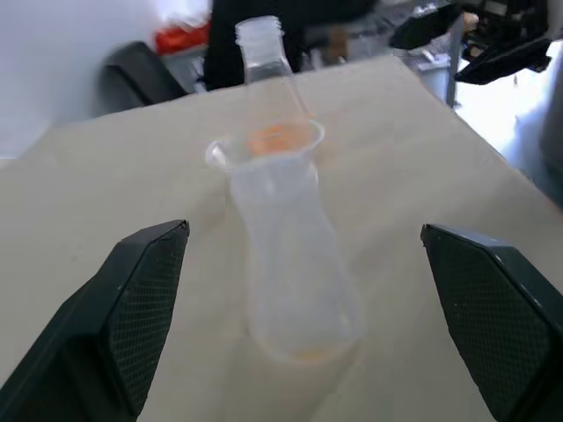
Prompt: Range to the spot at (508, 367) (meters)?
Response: 0.065 meters.

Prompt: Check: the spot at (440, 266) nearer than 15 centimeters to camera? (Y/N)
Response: Y.

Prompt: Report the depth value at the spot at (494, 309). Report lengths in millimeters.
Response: 68 millimeters.

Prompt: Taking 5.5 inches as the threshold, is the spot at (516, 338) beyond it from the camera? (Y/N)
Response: N.

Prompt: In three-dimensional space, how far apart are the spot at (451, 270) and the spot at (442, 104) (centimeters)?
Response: 51.8 centimeters.

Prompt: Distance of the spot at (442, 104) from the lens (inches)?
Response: 20.7 inches.

